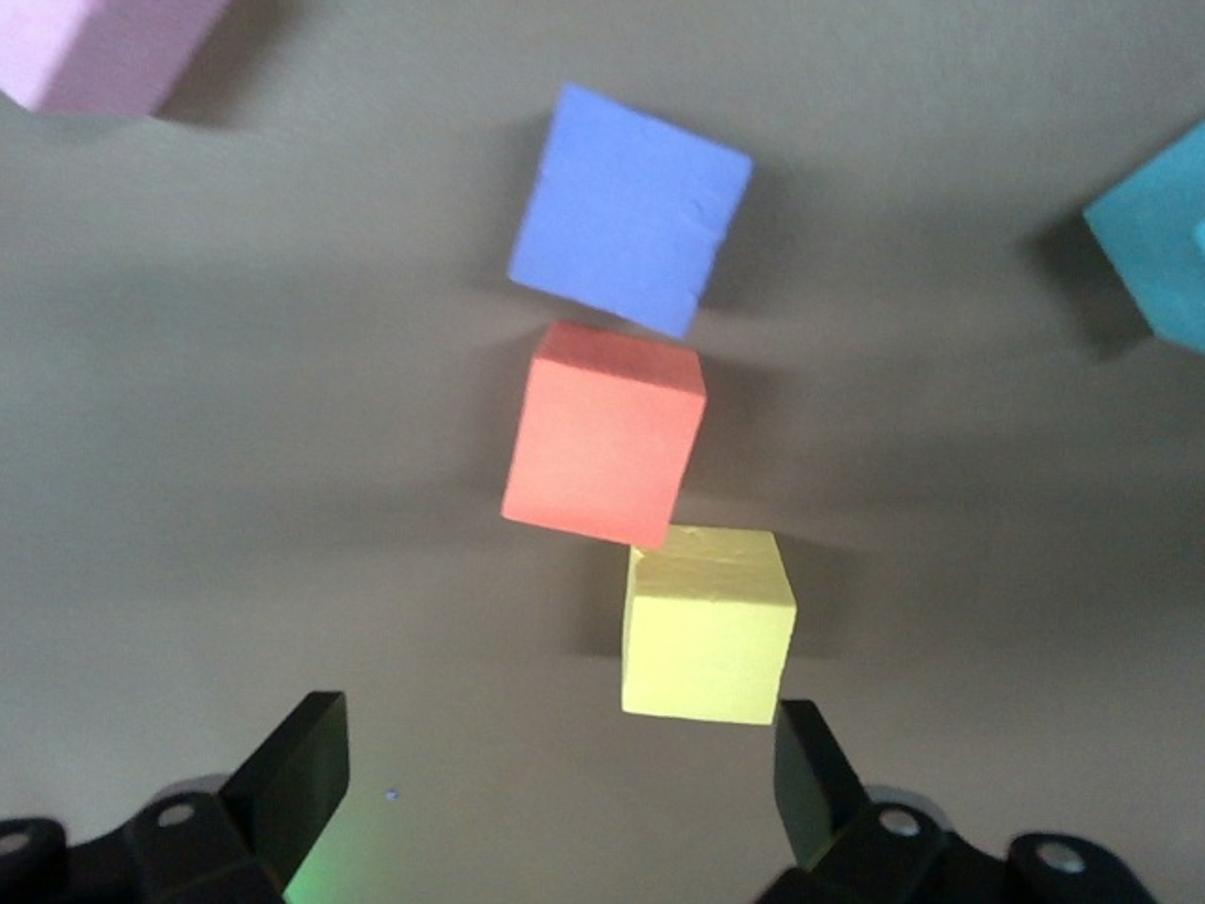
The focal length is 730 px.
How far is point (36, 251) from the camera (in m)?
0.292
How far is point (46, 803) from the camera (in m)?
0.422
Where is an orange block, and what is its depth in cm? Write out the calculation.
Position in the image: (605, 430)
Opposite edges: (519, 417), (691, 453)
Span in the image = √((691 - 519)² + (453 - 417)²) = 176 px
Actual span ≈ 6.0 cm
Distance from the camera = focal length · actual span / span in the image = 730 · 6.0 / 176 = 24.9 cm
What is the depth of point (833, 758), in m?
0.125
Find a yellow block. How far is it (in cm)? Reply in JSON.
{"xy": [705, 624], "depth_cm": 27.6}
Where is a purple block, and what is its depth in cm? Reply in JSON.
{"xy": [117, 48], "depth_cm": 22.9}
